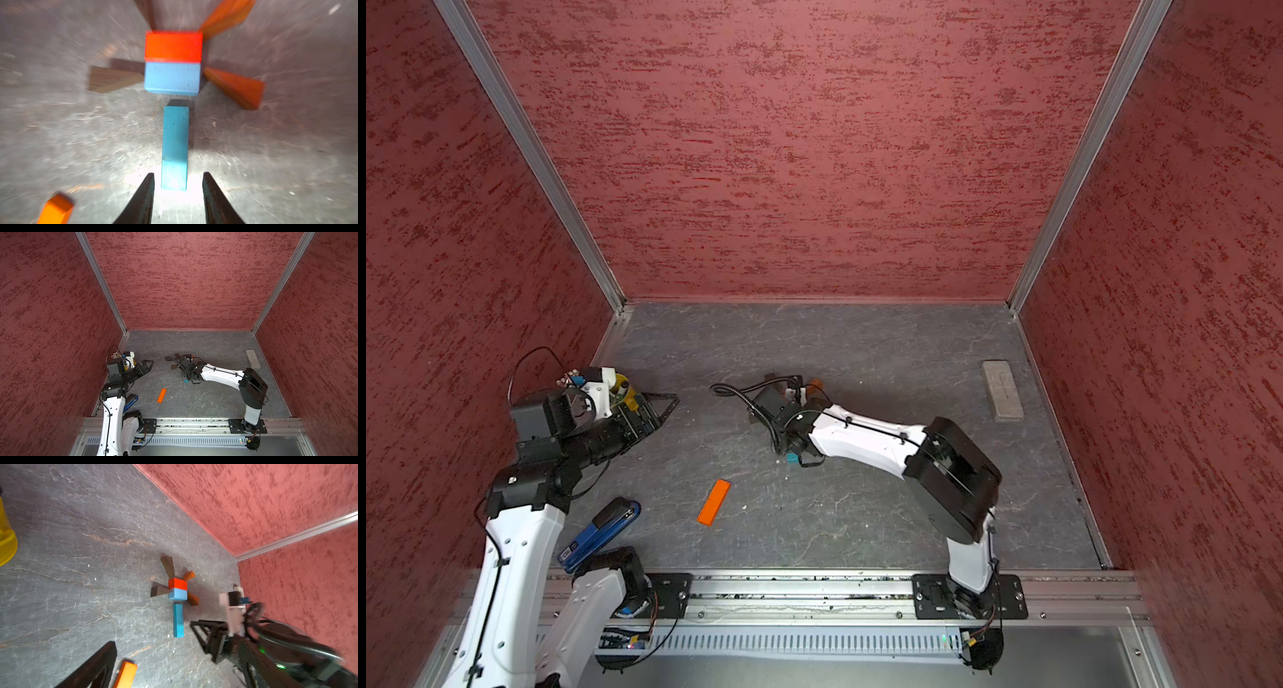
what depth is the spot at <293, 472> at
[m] About 0.457 m.
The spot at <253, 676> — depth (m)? About 0.081 m.
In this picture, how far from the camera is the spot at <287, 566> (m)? About 0.759 m.
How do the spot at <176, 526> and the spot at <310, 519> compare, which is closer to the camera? The spot at <176, 526>.
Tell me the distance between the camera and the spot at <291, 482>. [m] About 0.487 m.
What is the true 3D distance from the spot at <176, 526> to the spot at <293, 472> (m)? About 0.460 m.
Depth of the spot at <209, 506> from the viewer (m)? About 0.593 m.
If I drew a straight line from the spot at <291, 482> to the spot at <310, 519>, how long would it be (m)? About 0.314 m.
